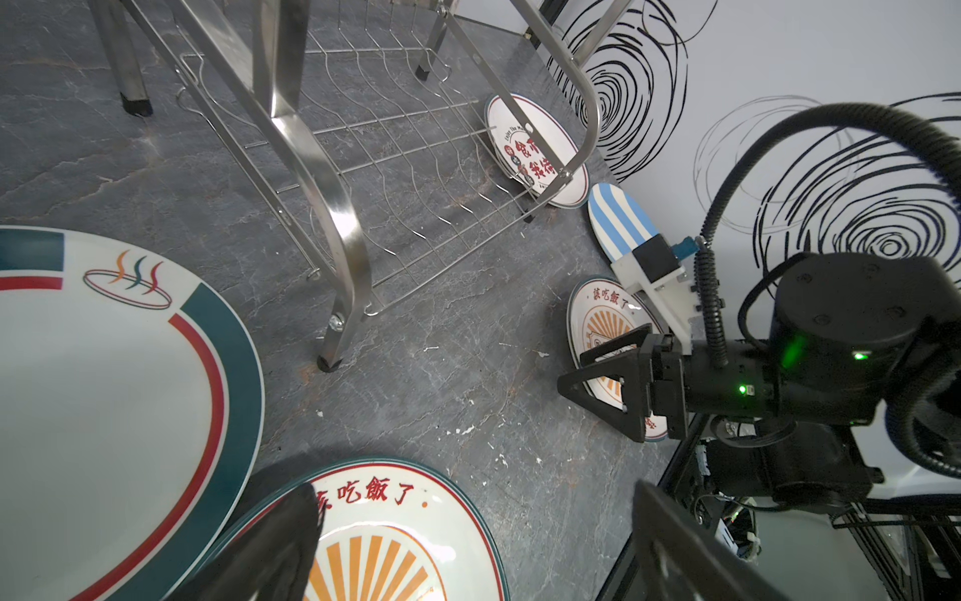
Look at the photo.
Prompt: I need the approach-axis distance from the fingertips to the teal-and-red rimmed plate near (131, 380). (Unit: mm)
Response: I'd say 91mm.

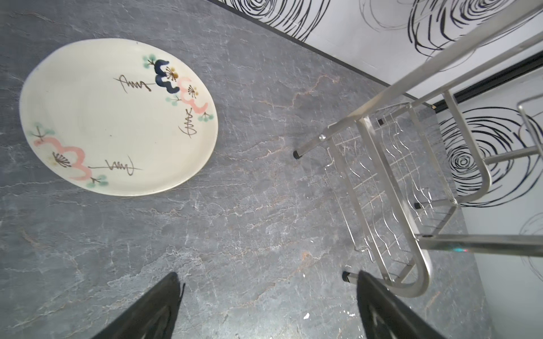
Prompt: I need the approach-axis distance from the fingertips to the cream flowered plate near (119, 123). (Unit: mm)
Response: I'd say 183mm.

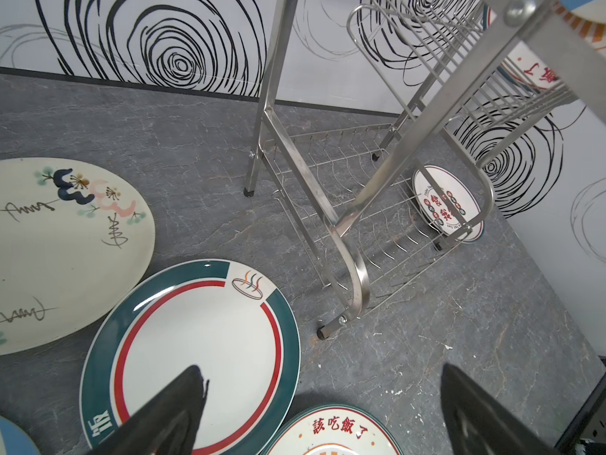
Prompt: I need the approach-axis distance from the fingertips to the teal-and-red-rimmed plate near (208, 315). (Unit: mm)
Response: I'd say 166mm.

